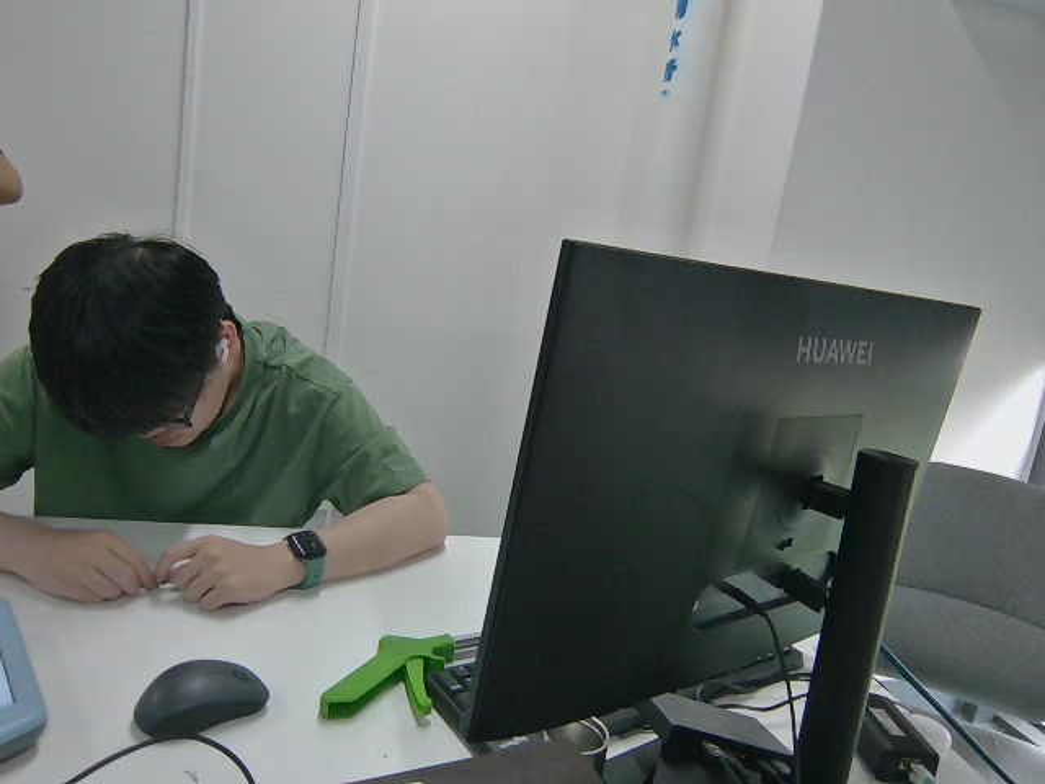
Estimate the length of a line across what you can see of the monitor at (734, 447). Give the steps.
True size: about 31.6 cm
Opposite edges: (686, 684), (771, 273)
Apparent size = sqrt((771 - 686)^2 + (684 - 273)^2) = 420 px
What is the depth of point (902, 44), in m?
1.680
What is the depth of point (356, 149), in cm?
209.5
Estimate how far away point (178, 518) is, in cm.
102.6
